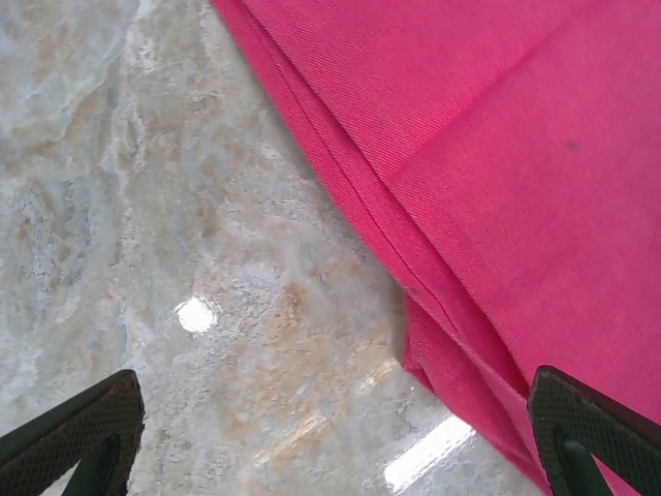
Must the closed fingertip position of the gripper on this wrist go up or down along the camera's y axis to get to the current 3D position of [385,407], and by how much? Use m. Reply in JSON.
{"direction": "down", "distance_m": 0.053}

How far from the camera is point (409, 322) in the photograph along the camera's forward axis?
0.693 ft

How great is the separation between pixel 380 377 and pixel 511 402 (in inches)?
2.61

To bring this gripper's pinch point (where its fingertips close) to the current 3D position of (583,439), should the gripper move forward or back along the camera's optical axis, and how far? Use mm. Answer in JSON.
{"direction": "back", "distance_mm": 21}

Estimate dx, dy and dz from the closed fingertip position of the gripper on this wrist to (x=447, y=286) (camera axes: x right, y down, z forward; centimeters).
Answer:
(5.8, -1.6, 10.7)

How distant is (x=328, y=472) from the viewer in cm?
22.1

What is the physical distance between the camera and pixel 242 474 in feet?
0.718

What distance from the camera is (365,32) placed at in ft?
0.692

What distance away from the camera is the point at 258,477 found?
219 millimetres

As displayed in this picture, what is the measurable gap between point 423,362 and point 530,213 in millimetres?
96

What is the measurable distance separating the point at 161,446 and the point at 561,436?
0.205 meters

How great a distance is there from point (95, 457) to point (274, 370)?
140 millimetres

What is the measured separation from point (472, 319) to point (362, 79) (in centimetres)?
13.5

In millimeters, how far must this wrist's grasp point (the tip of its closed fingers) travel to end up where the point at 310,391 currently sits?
133

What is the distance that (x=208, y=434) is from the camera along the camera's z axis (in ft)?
0.717

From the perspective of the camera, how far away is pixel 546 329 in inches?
8.17

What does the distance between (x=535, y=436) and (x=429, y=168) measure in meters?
0.144

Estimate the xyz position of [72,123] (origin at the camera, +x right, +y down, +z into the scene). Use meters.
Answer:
(-0.139, -0.070, 0.217)

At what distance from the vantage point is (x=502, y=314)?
203 mm

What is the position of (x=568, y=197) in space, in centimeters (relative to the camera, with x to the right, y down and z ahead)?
(12.8, -2.9, 21.5)

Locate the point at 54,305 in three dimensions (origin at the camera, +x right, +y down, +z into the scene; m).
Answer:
(-0.149, 0.029, 0.216)

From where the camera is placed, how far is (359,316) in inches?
8.73
